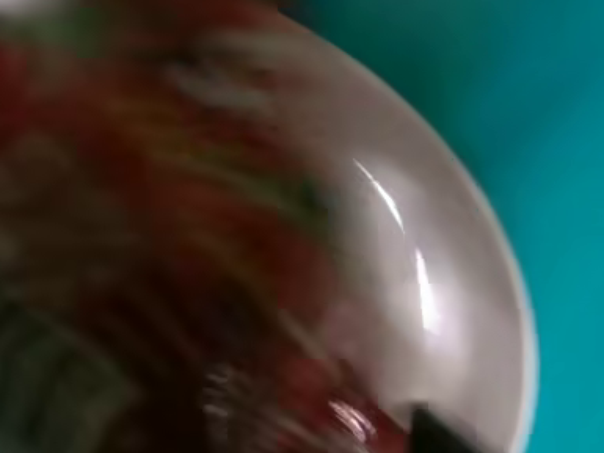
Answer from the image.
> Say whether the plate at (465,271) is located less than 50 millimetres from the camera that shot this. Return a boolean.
false
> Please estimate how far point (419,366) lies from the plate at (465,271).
27 millimetres
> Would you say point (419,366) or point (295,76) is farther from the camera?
point (419,366)
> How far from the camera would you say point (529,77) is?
103 millimetres
